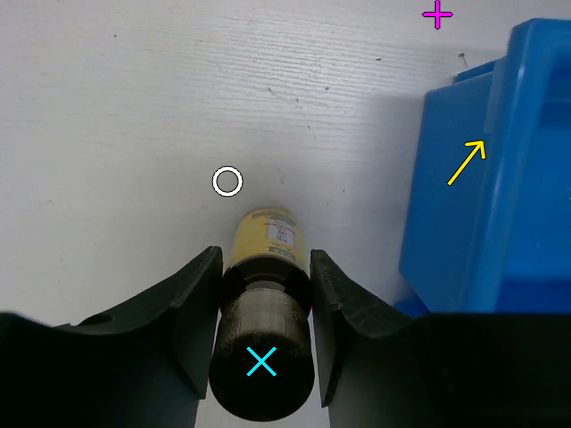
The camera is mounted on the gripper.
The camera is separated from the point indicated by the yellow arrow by 14.9 centimeters.
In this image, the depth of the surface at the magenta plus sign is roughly 21.6 centimeters.
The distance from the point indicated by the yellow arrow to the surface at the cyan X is 12.8 centimeters.
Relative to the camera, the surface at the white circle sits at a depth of 24.2 centimeters.
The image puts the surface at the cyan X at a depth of 10.0 centimeters.
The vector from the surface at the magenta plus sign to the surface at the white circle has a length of 17.0 centimeters.
